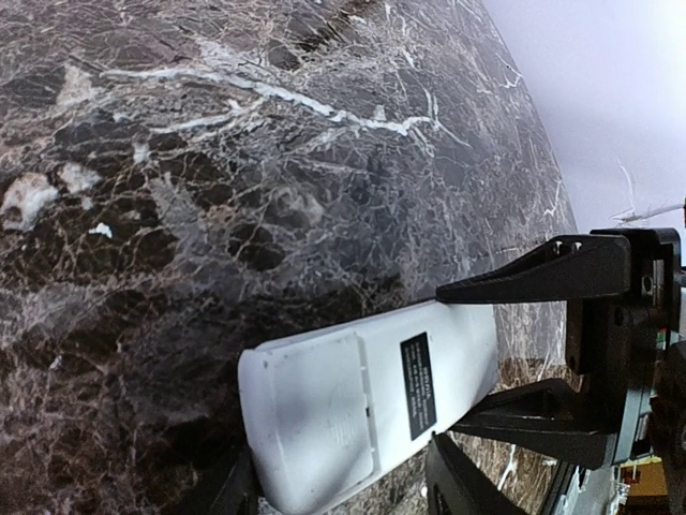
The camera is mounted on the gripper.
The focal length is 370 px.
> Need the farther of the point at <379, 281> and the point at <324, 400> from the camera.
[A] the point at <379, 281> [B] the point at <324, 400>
[A]
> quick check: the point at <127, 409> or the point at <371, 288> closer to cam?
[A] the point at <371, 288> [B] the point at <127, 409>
[B]
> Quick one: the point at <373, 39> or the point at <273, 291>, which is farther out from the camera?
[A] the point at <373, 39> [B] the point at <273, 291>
[A]
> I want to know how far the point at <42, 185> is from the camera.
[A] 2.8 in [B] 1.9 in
[A]
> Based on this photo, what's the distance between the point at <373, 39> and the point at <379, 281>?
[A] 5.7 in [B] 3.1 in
[A]
